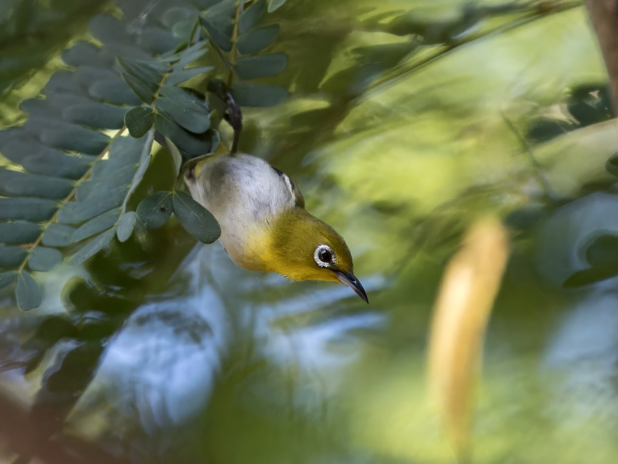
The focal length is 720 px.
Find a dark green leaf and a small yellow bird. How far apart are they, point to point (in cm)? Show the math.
Dark green leaf: pixel (74, 139), depth ~ 25.0 cm
Small yellow bird: pixel (269, 221), depth ~ 28.7 cm
Gap across the image ~ 7.1 cm
Depth gap = 28.7 - 25.0 = 3.7 cm
Straight-line distance = sqrt(gap across the image**2 + depth gap**2) = sqrt(7.1**2 + 3.7**2) = 8.0 cm
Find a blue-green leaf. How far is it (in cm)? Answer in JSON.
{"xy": [258, 95], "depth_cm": 27.0}
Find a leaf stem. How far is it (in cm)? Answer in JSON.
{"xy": [68, 199], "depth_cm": 25.1}
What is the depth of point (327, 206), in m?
0.359
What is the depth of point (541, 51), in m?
0.353
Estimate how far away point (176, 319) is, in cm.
35.7
